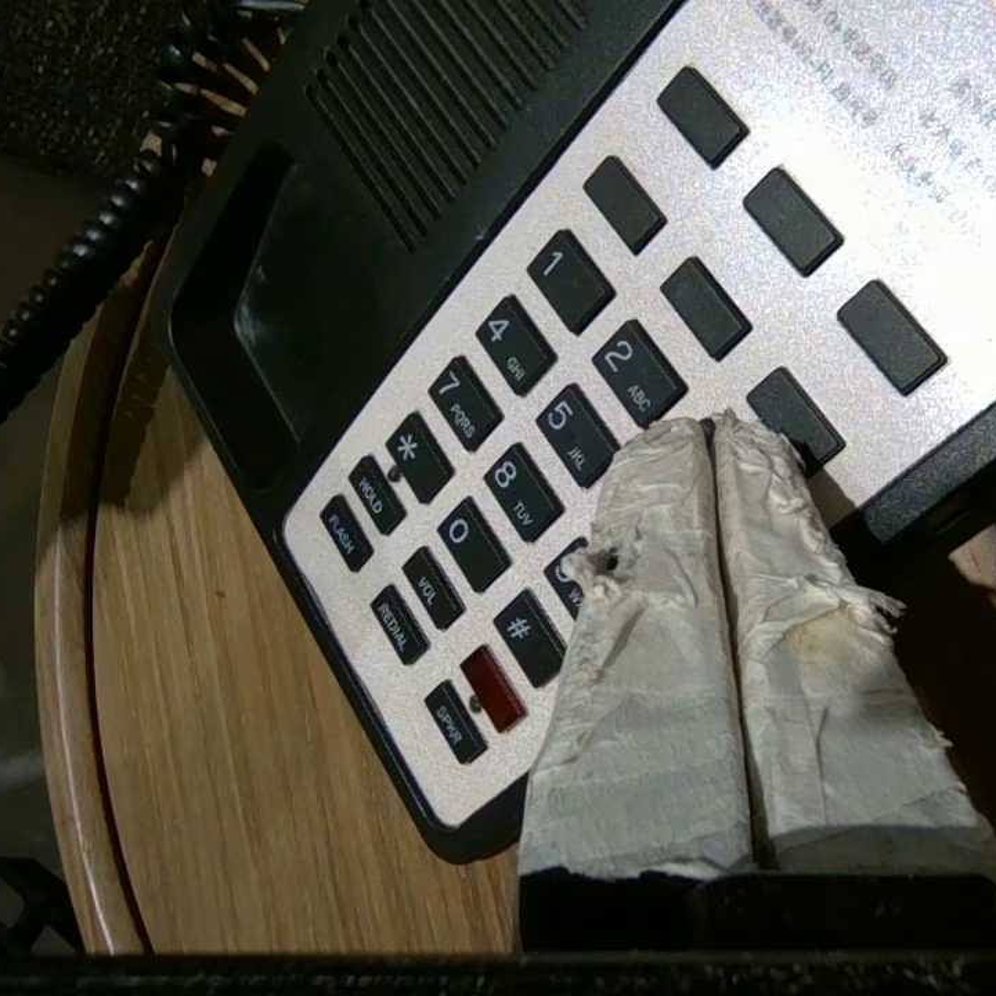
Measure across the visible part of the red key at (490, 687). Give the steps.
Physical size ≈ 1.5 cm
Opposite edges: (470, 655), (513, 724)
Size in the image = √((513 - 470)² + (724 - 655)²) = 81 px
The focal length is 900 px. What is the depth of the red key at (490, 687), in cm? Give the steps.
Depth = focal length × physical size / size in the image = 900 × 1.5 / 81 = 16.7 cm
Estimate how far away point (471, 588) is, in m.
0.162
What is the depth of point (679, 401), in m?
0.137
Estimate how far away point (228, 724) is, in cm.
25.2
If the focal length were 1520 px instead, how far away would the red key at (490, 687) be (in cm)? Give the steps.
Depth = focal length × physical size / size in the image = 1520 × 1.5 / 81 = 28.1 cm
